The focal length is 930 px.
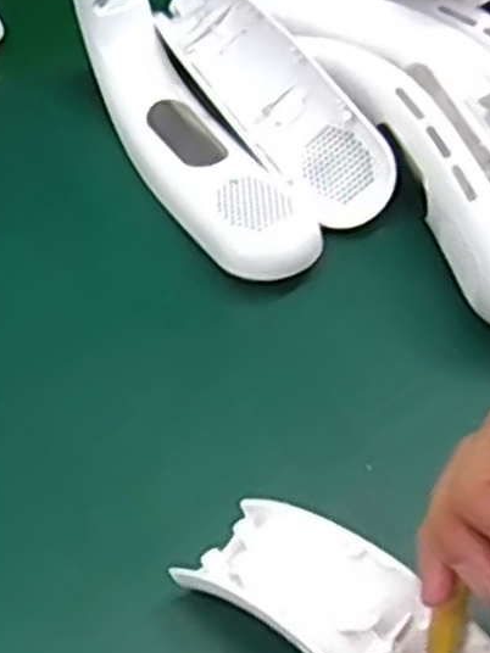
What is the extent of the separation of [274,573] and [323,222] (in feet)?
0.59

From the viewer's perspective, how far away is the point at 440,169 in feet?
1.39

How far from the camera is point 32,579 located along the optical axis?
1.148ft

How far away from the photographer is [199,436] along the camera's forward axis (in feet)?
1.29

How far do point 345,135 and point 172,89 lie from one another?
0.10 meters

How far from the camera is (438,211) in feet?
1.40

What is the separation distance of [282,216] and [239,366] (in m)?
0.07

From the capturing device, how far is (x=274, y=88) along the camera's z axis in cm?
47.9

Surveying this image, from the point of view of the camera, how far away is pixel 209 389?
40.3 centimetres

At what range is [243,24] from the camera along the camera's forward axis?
1.596 feet

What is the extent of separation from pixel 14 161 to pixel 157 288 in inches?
4.36

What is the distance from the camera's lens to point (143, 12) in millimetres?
491

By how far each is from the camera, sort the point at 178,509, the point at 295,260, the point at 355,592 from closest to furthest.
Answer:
the point at 355,592 → the point at 178,509 → the point at 295,260

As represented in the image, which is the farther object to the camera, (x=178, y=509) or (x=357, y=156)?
(x=357, y=156)

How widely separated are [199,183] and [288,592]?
19.8 centimetres

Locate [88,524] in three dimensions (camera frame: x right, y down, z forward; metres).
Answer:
(-0.060, 0.074, 0.364)

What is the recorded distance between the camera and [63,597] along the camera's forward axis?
343 millimetres

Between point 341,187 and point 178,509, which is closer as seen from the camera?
point 178,509

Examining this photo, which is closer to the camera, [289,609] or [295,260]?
[289,609]

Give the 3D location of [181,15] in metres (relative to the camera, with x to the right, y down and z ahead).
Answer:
(-0.036, -0.180, 0.520)

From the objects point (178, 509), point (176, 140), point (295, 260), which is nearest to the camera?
point (178, 509)

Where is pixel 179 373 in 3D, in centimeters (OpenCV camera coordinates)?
(-2.8, 1.9, 40.4)

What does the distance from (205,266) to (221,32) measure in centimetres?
14.4
